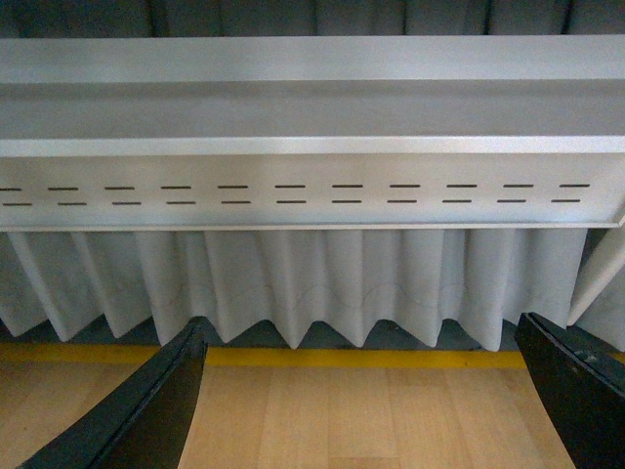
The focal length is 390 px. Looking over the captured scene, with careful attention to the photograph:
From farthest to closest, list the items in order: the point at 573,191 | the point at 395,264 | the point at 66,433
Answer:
the point at 395,264
the point at 573,191
the point at 66,433

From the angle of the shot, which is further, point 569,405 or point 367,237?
point 367,237

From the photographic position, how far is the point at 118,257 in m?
0.834

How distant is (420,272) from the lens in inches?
30.91

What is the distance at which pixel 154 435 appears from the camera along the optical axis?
0.246ft

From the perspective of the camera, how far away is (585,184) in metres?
0.650

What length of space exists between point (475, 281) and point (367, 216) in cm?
25.4

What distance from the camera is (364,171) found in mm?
657

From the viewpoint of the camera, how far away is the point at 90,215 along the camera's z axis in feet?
2.474

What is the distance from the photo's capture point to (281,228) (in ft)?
2.486

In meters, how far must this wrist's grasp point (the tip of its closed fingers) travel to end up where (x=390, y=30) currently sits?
0.562

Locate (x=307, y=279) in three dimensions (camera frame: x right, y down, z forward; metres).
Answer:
(-0.012, 0.082, 0.784)

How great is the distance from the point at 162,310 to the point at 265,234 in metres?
0.241

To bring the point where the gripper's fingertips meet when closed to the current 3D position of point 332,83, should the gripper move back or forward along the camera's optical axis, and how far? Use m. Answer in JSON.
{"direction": "forward", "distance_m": 0.478}

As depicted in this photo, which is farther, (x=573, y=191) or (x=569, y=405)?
(x=573, y=191)

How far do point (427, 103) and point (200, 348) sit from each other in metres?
0.519

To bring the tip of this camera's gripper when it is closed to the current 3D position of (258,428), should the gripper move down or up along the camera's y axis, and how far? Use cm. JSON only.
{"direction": "down", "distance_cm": 32.5}

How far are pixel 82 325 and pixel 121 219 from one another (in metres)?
0.220

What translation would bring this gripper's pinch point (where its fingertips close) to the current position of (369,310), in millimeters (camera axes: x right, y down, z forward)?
(101, 114, 647)

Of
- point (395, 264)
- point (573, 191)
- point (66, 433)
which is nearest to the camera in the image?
point (66, 433)

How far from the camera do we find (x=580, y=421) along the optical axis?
7.9 centimetres

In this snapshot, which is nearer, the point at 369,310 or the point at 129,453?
the point at 129,453

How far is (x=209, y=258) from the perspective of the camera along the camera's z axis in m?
0.809

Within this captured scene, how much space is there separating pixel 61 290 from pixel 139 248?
0.164m

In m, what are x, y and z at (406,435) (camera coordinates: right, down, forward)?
(0.170, 0.355, 0.699)

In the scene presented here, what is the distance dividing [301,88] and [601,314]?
65.6 cm

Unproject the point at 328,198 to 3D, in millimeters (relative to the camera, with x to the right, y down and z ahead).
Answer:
(29, -73, 709)
